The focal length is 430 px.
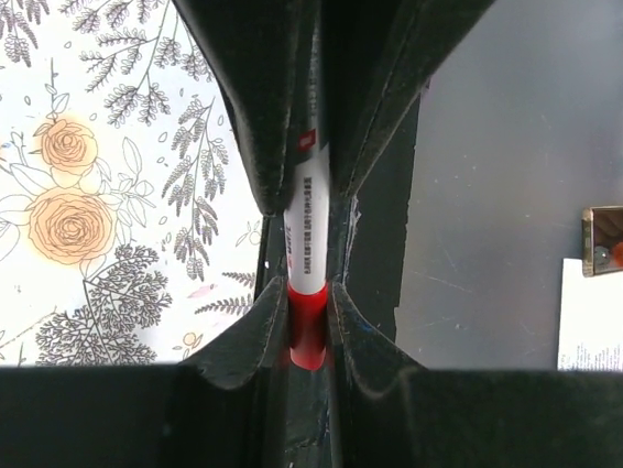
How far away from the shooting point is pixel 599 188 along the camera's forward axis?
0.498 meters

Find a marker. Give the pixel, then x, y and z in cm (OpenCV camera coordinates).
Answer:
(308, 246), at (-0.1, 0.3, 10.1)

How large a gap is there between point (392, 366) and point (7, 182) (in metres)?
0.217

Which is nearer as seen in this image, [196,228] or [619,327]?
[196,228]

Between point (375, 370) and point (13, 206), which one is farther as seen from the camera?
point (13, 206)

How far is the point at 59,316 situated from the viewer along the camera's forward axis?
8.74 inches

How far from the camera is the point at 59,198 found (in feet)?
0.727

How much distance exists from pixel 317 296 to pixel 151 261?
159 millimetres

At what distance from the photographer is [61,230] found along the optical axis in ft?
0.729

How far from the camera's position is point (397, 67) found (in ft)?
0.200

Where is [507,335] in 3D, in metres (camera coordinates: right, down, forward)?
(0.190, 0.098, 0.414)

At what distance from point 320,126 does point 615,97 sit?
1.924 feet

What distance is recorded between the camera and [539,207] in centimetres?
43.7

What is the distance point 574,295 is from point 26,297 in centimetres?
50.3

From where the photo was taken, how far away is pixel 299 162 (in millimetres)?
83

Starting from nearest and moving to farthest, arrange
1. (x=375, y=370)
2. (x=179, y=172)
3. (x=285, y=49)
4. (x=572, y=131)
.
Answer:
1. (x=285, y=49)
2. (x=375, y=370)
3. (x=179, y=172)
4. (x=572, y=131)

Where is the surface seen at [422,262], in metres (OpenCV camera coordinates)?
(0.091, 0.023, 0.353)

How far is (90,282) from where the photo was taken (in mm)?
229
